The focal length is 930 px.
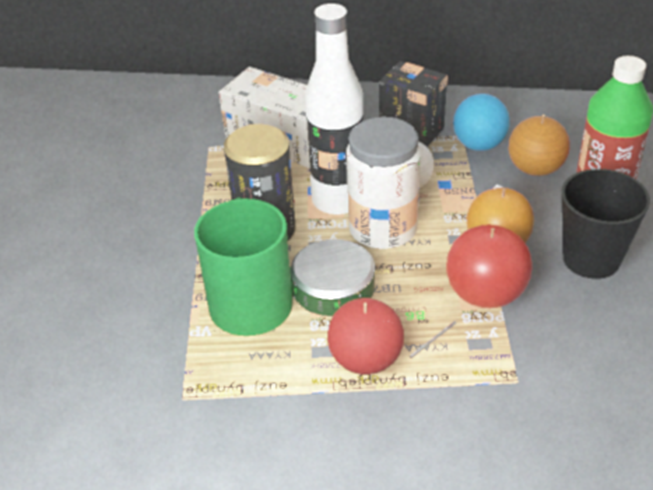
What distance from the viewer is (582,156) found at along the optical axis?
101.2cm

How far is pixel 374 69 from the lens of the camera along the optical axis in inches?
59.29

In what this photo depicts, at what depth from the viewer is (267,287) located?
0.873 metres

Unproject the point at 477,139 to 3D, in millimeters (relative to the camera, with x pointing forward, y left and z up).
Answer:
(1079, -176, 123)

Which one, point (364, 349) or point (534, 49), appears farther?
point (534, 49)

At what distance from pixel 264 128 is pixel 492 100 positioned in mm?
289

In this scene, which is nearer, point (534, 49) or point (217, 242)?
point (217, 242)

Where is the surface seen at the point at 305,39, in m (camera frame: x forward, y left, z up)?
(1.486, 0.033, 0.325)

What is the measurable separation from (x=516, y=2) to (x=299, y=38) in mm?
342

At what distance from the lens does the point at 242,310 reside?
883mm

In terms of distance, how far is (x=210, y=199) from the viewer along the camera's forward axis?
1067 millimetres

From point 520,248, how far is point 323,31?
28.3 cm

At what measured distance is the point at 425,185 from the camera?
107.1cm

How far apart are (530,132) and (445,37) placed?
45.8cm

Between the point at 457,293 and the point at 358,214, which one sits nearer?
the point at 457,293

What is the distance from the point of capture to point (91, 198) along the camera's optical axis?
42.44 inches

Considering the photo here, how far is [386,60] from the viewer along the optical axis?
149.3 centimetres
